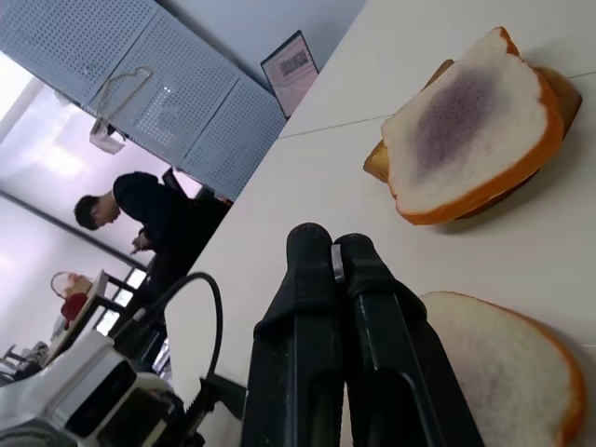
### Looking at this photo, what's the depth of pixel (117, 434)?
Pixel (117, 434) sits about 0.7 feet away.

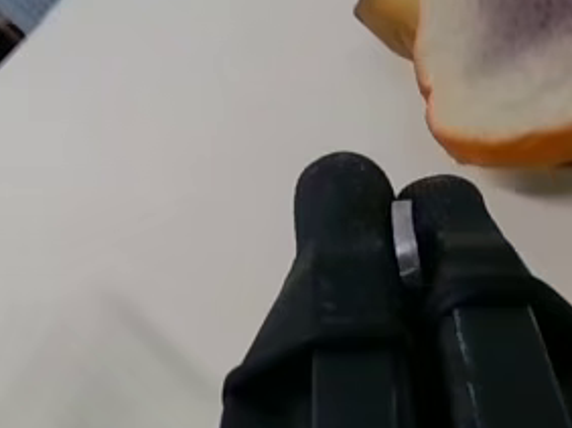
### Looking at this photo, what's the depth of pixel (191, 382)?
Pixel (191, 382) sits about 0.9 feet away.

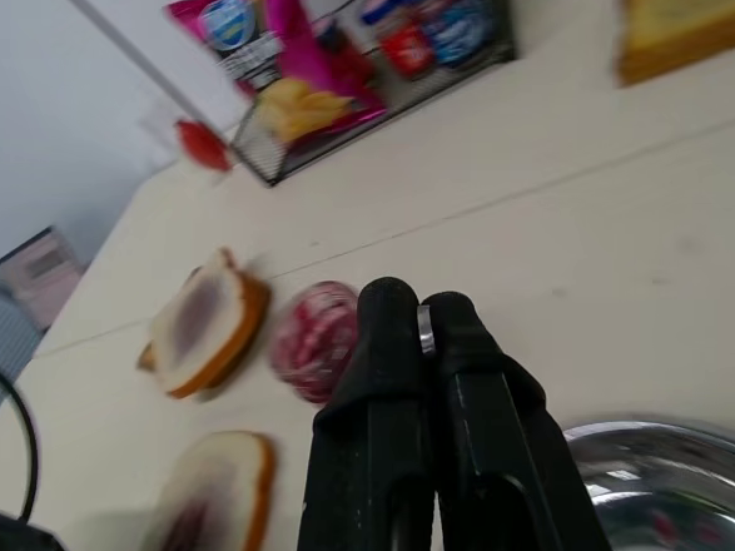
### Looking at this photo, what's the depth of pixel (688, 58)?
Pixel (688, 58) sits about 1.0 feet away.

